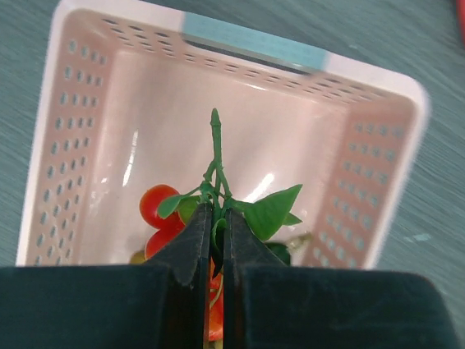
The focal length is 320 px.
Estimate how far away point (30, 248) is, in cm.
19.2
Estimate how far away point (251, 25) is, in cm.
24.5
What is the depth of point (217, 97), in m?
0.25
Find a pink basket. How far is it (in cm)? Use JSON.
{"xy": [138, 73], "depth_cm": 24.8}
